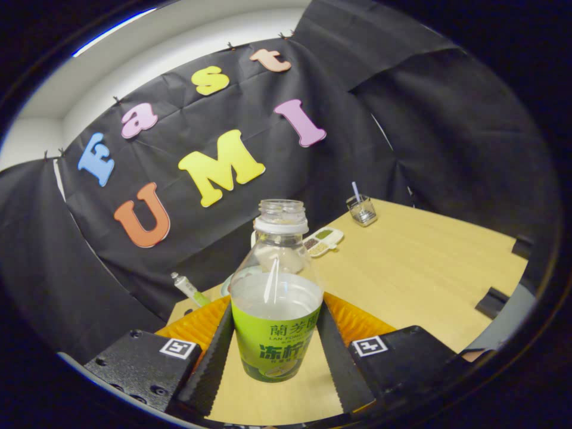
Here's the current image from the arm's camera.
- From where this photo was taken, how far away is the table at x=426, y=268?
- 32.1 cm.
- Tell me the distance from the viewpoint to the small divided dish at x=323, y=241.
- 69.5 cm.
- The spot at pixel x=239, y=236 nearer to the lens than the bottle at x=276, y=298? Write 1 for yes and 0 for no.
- 0
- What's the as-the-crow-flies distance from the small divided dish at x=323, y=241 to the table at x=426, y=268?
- 41.2 cm.
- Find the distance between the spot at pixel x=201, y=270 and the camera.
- 82.5 cm.
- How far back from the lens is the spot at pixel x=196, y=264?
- 81.9 cm.
